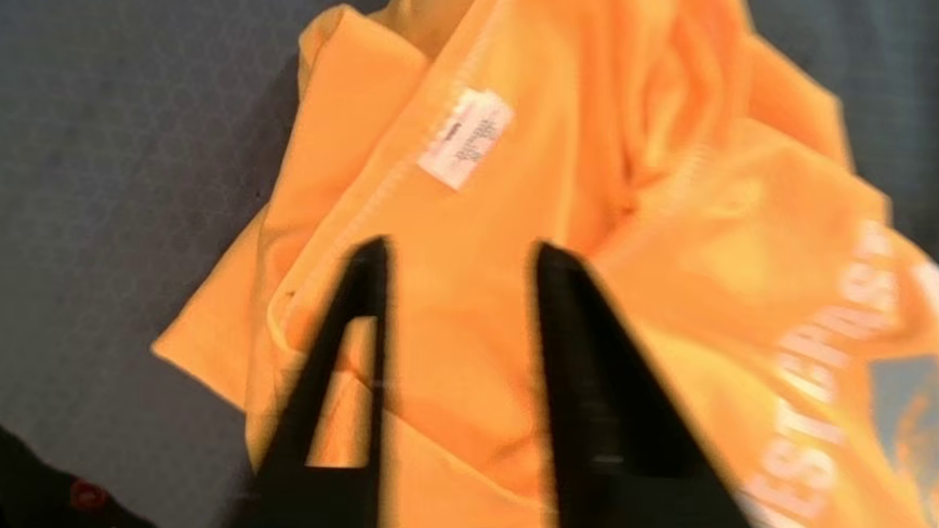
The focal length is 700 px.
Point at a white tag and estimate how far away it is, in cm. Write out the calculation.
Location: (478, 120)
Edges: (439, 178), (495, 94)
Size in the image = √((495 − 439)² + (178 − 94)²) = 101 px
Physical size ≈ 2.8 cm
Distance = focal length × physical size ÷ size in the image = 700 × 2.8 ÷ 101 = 19.4 cm
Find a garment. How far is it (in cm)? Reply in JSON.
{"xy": [559, 104], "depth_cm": 20.1}
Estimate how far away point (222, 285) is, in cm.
22.6
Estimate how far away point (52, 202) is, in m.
0.219
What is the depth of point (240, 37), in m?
0.224
